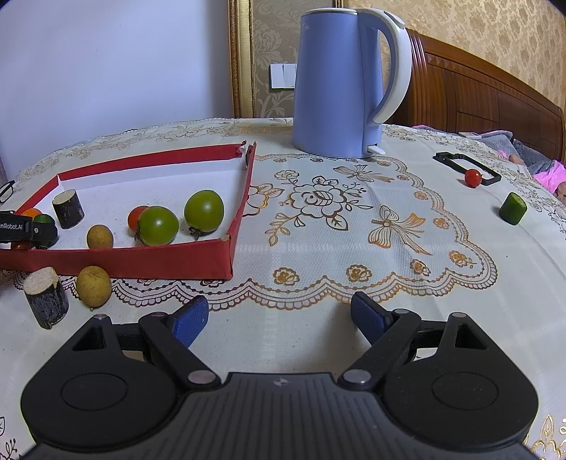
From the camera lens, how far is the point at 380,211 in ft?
0.806

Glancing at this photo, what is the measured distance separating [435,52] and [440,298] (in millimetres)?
1089

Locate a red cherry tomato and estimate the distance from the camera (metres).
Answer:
(472,177), 0.294 metres

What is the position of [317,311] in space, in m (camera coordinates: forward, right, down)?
(0.156, 0.023, 0.046)

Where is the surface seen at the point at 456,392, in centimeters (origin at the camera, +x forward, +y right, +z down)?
(4.3, 4.0, 3.6)

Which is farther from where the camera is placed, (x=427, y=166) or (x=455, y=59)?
(x=455, y=59)

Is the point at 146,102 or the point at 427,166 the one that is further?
the point at 146,102

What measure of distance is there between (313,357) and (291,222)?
12.9 centimetres

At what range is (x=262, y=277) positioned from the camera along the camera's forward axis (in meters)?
0.181

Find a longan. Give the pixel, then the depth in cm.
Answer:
(94,286), 14.5 cm

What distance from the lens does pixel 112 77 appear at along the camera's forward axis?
2.293 feet

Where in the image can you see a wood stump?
(46, 301)

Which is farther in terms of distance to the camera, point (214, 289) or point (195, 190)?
point (195, 190)

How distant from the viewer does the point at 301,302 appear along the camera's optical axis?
163mm

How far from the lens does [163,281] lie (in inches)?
6.94

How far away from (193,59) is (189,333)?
95.7 cm

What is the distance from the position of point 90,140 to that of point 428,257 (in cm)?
83.5

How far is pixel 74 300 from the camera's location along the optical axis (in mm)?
155

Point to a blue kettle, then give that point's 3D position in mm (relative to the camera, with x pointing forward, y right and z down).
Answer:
(340,88), at (312, 81, -199)

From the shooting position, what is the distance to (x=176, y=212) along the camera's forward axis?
0.812 ft

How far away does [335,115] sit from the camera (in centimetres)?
33.3
